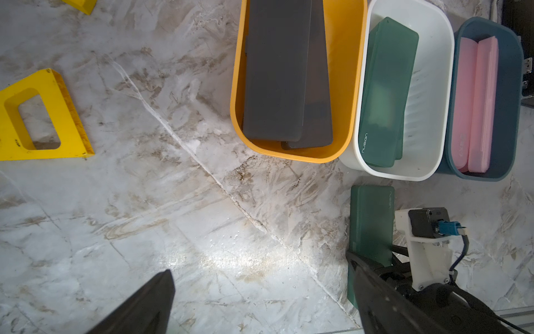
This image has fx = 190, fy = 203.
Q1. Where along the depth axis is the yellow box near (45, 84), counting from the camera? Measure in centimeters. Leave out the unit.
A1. 20.9

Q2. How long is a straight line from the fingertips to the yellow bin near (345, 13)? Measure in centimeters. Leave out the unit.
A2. 34.3

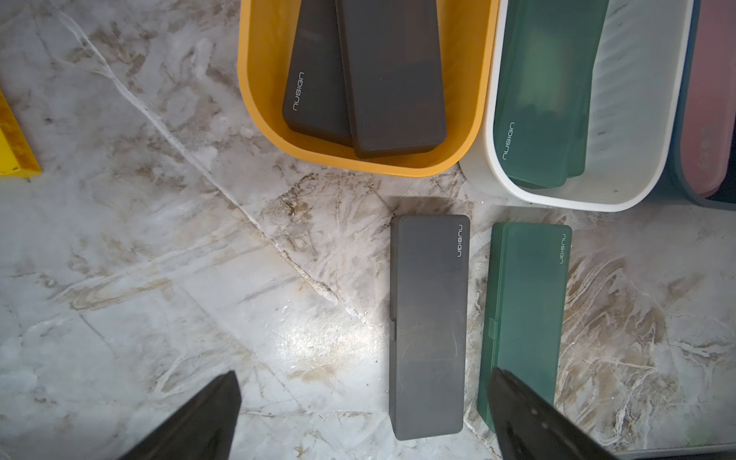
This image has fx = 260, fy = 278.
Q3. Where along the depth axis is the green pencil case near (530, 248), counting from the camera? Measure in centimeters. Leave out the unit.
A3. 24.2

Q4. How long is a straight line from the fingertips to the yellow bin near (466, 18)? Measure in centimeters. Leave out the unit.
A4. 25.1

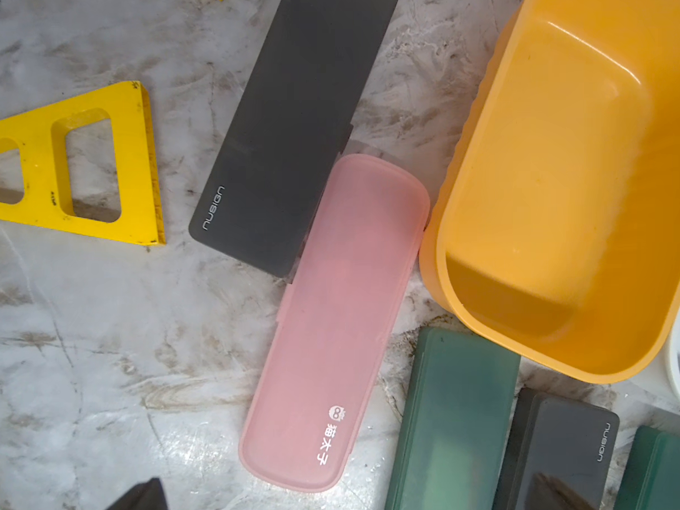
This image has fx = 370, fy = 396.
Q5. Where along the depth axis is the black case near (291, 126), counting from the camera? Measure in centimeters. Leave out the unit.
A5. 23.8

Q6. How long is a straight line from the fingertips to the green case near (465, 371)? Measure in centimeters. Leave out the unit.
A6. 18.2

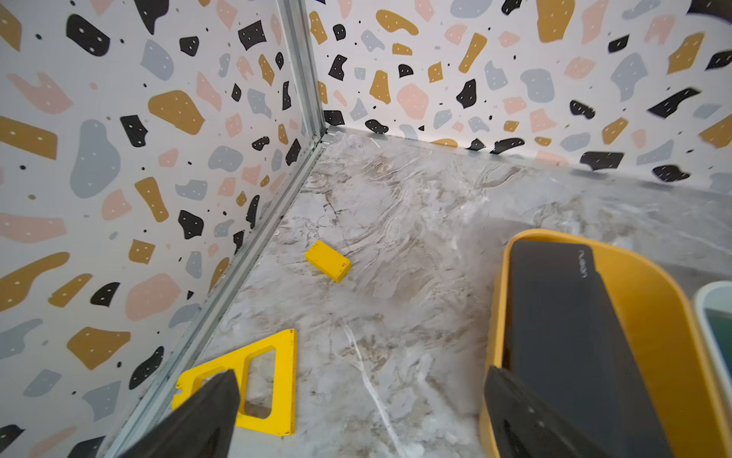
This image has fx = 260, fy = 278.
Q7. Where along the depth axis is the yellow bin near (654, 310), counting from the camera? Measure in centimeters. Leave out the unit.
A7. 26.1

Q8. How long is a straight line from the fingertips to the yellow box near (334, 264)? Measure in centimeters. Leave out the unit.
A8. 25.5

